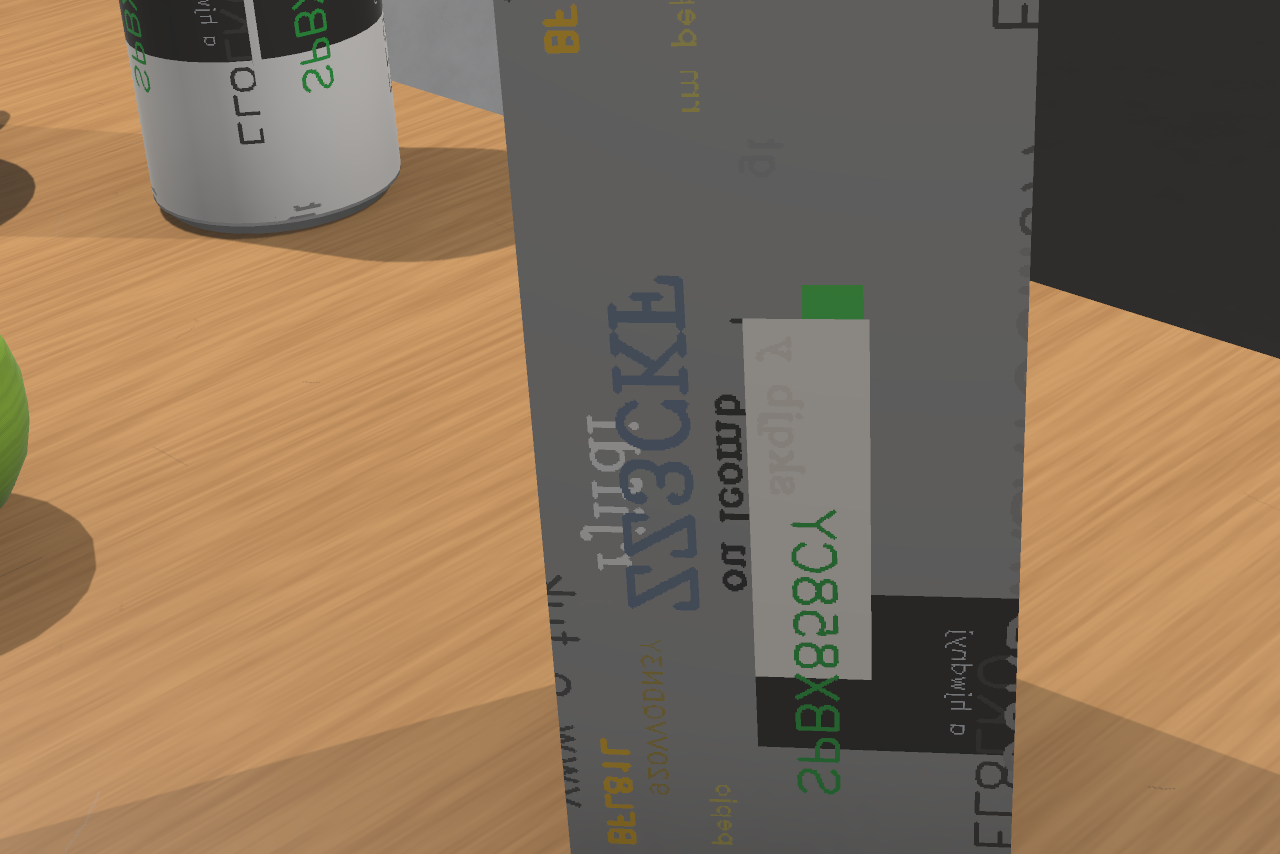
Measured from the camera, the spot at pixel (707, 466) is 308 mm away.
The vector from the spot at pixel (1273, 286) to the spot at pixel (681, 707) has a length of 2120 mm.
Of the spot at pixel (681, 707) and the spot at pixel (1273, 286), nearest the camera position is the spot at pixel (681, 707).
